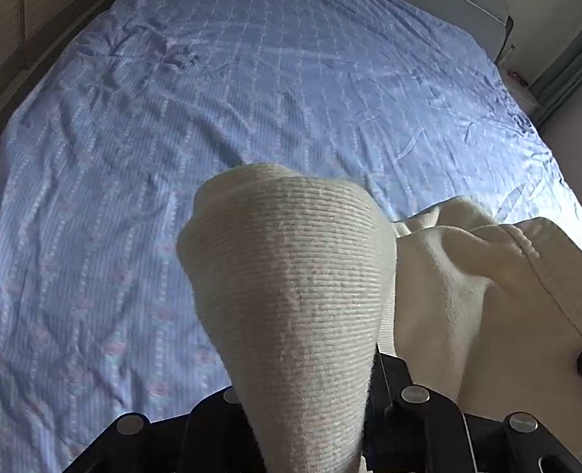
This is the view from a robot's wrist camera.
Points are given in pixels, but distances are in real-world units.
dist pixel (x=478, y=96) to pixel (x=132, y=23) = 121.1 centimeters
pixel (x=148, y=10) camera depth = 74.3 centimeters
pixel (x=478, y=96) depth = 116.2 centimeters
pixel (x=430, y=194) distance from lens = 66.4 centimeters
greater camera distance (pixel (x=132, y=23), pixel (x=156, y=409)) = Pixel (x=132, y=23)
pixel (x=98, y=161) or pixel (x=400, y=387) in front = Pixel (x=400, y=387)
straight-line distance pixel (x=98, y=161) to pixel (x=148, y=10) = 56.2 centimeters
